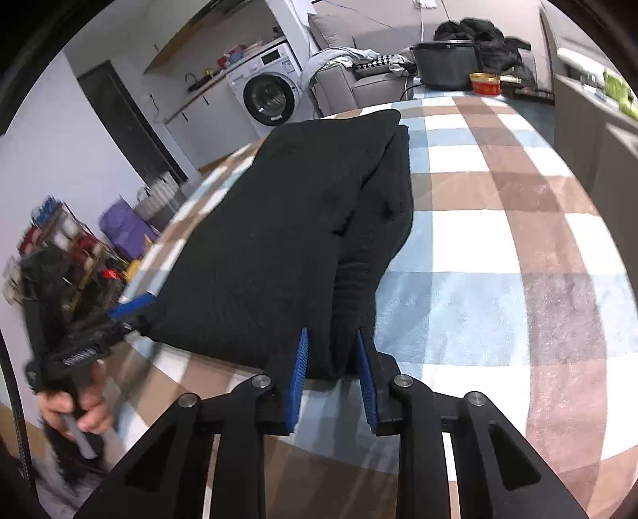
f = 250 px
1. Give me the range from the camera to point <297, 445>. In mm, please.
Point <297, 445> sits about 126 mm away.
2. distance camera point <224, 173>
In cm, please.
Approximately 49.1 cm.
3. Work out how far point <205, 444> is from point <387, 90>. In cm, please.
I'd say 176.3 cm.
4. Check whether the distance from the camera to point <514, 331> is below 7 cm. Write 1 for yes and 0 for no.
0
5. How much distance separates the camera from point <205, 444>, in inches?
It's about 2.3 in away.
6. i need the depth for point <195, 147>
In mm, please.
Roughly 2414 mm from the viewpoint.
